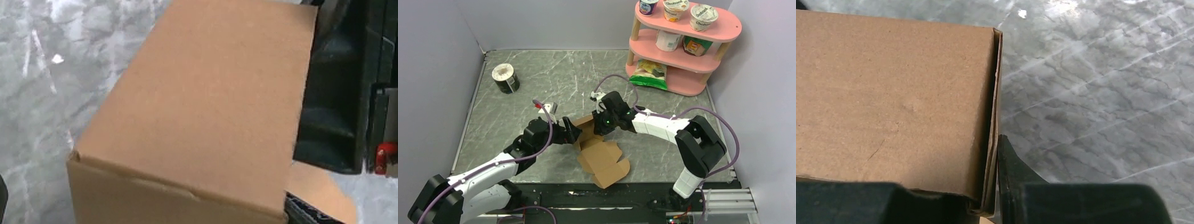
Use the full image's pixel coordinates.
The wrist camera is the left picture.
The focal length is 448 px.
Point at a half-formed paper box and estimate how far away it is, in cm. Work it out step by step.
Pixel: (181, 144)
Edges: (70, 156), (285, 188)
Apparent size = √((285 - 70)² + (188 - 156)²) = 217 px
True size ≈ 5.7 cm
Distance = focal length · true size / apparent size = 448 · 5.7 / 217 = 11.8 cm
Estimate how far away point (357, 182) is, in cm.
37.8
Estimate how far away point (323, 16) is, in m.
0.166
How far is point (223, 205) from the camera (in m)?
0.111
